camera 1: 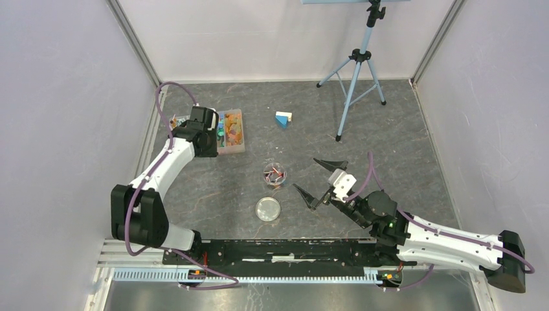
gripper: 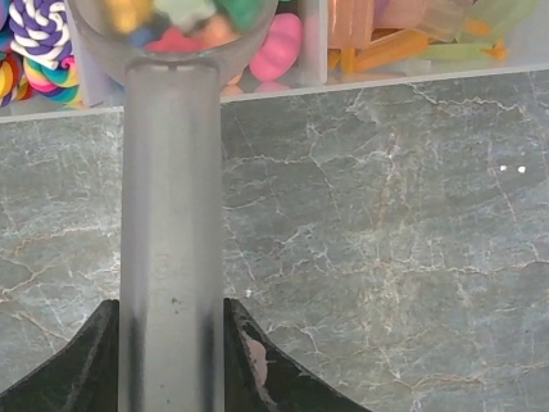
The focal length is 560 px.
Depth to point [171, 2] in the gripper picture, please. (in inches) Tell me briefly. Depth: 5.7 inches.
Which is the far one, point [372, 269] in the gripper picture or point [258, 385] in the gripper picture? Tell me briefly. point [372, 269] in the gripper picture
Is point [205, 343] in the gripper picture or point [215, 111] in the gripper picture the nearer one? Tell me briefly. point [205, 343] in the gripper picture
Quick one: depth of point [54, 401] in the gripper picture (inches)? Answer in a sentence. It's about 3.1 inches away.
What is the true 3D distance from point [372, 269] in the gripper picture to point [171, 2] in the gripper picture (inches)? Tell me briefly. Estimated: 5.9 inches.
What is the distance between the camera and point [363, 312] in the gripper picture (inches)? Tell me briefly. 10.1 inches or so.
